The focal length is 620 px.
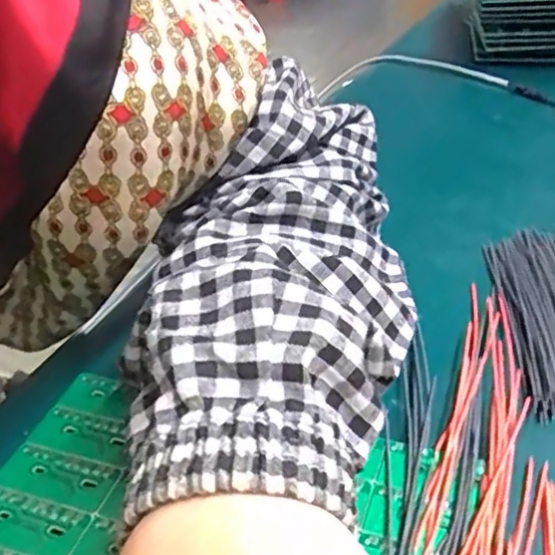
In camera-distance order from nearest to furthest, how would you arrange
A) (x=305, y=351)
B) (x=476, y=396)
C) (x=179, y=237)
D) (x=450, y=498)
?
(x=305, y=351) < (x=450, y=498) < (x=476, y=396) < (x=179, y=237)

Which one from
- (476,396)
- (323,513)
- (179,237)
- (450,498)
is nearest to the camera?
(323,513)

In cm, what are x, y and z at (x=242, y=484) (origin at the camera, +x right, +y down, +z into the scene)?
(-0.9, 5.4, 16.2)

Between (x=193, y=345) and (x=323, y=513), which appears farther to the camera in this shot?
(x=193, y=345)

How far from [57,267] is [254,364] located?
4.35 inches

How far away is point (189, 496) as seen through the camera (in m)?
0.163

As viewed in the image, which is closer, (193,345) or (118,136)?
(193,345)

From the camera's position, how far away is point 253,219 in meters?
0.257

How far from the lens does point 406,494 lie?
0.224m

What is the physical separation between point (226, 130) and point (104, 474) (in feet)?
0.484

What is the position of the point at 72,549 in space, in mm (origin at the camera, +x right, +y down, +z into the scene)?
(-73, 97, 228)

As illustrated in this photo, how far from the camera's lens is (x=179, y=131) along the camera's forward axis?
23.9 cm

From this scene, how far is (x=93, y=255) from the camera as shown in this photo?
251mm

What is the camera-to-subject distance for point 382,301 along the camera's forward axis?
0.767 feet

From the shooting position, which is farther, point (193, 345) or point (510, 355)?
point (510, 355)

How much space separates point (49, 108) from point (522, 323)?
8.72 inches

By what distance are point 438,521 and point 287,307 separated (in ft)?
0.311

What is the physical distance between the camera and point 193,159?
256 millimetres

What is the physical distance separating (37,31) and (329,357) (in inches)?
5.48

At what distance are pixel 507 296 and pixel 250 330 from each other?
16.7 cm

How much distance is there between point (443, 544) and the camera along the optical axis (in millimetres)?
206

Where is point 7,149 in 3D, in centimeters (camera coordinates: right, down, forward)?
(-10.0, -4.8, 24.2)

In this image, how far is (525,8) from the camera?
0.516 metres
